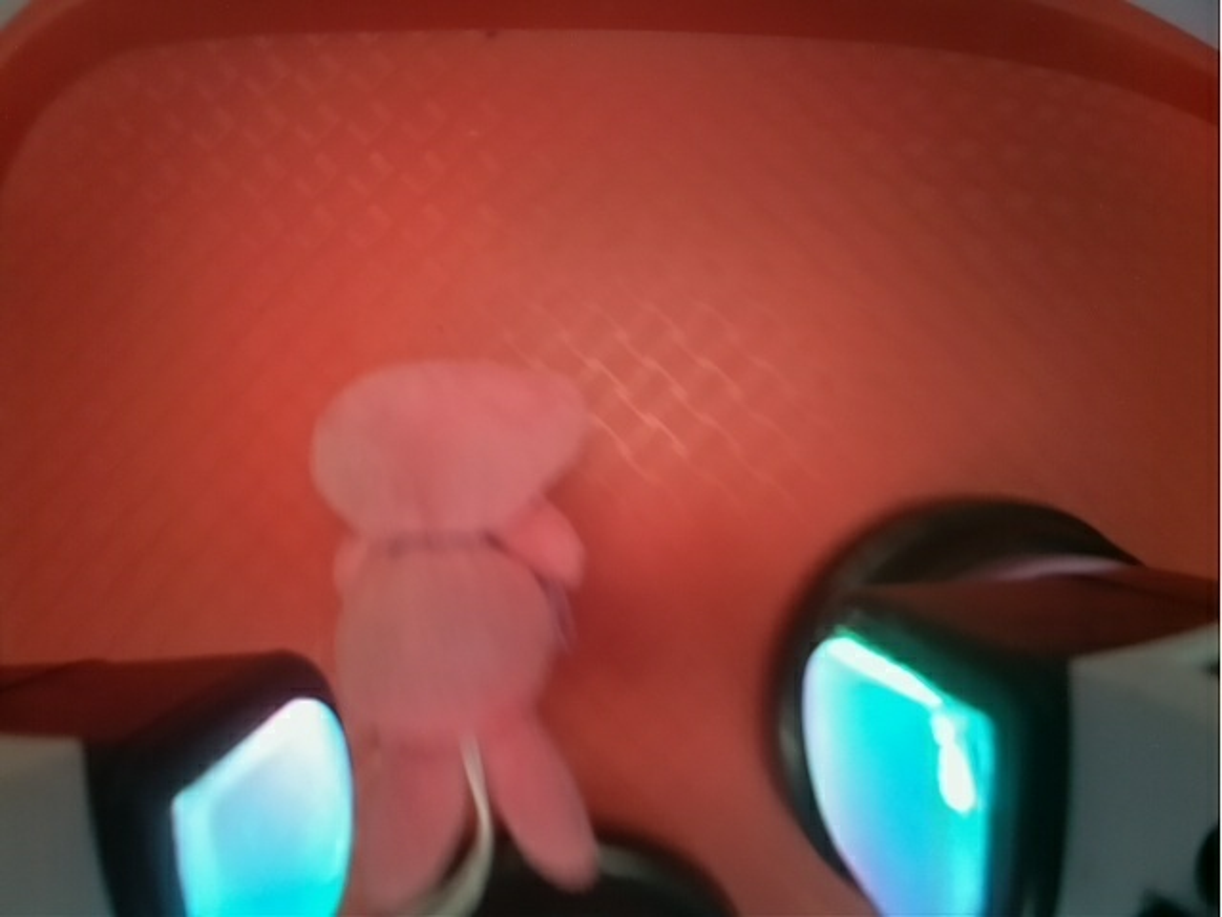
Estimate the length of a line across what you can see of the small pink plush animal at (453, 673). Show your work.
Real size ≈ 7.4 cm
Opposite edges: (447, 363), (457, 842)
Size in the image = √((457 − 447)² + (842 − 363)²) = 479 px
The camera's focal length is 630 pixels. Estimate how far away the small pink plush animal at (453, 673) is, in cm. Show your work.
Depth = focal length × real size ÷ size in the image = 630 × 7.4 ÷ 479 = 9.7 cm
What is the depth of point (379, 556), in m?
0.096
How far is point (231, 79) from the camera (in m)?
0.124
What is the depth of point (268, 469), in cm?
12.5
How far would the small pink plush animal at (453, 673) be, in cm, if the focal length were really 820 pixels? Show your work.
Depth = focal length × real size ÷ size in the image = 820 × 7.4 ÷ 479 = 12.7 cm
